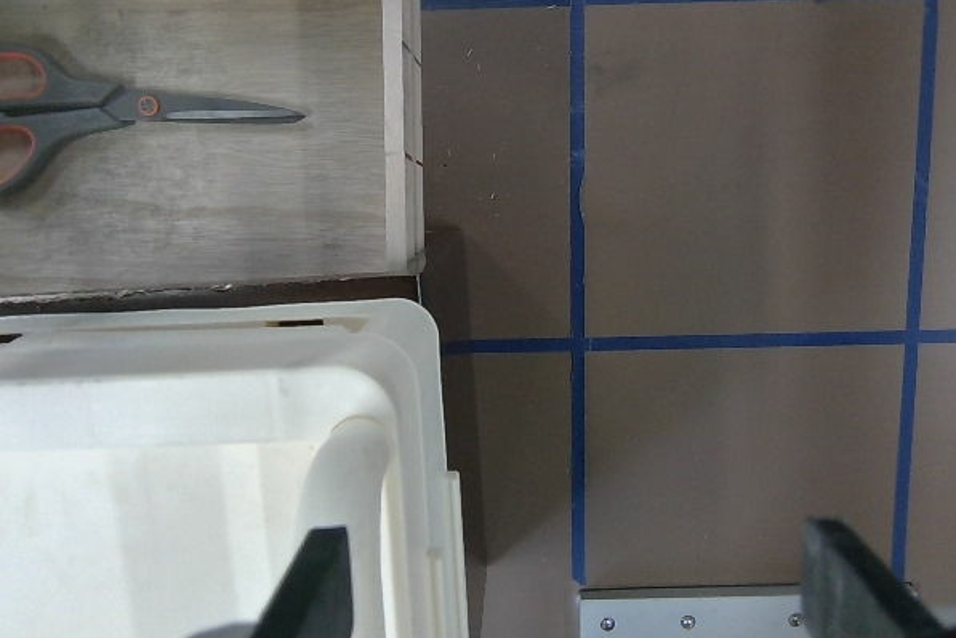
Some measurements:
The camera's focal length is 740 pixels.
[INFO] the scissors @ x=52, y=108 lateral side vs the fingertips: Left
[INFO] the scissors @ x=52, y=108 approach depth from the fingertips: 24cm
